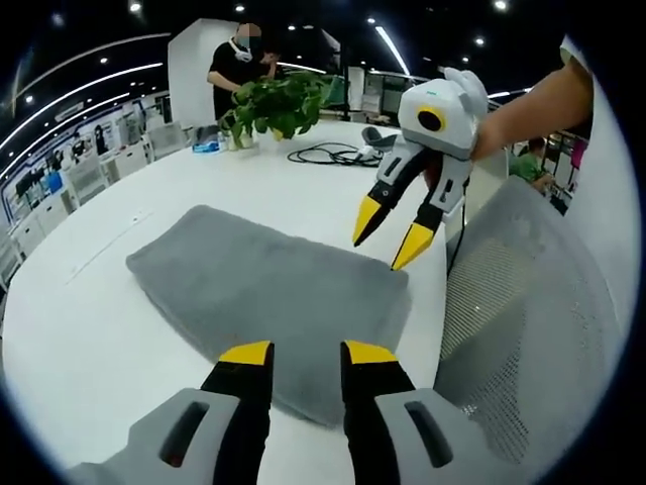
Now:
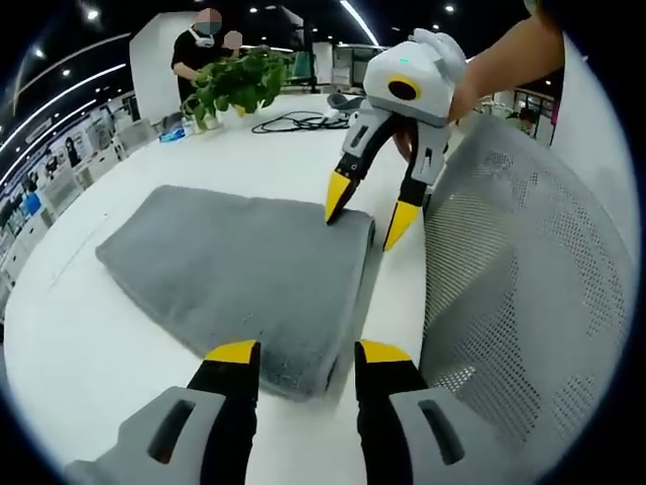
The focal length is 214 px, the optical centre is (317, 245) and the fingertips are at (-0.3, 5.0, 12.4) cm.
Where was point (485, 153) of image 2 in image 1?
[509, 213]
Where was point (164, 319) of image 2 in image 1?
[191, 335]
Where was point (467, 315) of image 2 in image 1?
[476, 359]
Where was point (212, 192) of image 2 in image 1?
[249, 222]
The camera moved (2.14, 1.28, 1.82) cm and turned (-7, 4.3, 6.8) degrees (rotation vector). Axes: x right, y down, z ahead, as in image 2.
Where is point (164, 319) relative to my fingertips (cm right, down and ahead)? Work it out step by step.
Same point in image 1: (191, 335)
Lens distortion: too large to triangulate
Estimated depth ≈ 14.9 cm
Right of the camera ≈ -14.0 cm
Down from the camera ≈ 6.8 cm
From the fingertips = (right, down, depth) - fingertips = (-14.0, 6.8, 14.9) - (-0.3, 5.0, 12.4) = (-13.7, 1.8, 2.5) cm
Between the fingers? no
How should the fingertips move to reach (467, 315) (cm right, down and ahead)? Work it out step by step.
Same point in image 1: (476, 359)
Lens distortion: too large to triangulate
Estimated depth ≈ 13.3 cm
Right of the camera ≈ 12.0 cm
Down from the camera ≈ 5.6 cm
From the fingertips = (right, down, depth) - fingertips = (12.0, 5.6, 13.3) - (-0.3, 5.0, 12.4) = (12.3, 0.6, 0.9) cm
Between the fingers? no
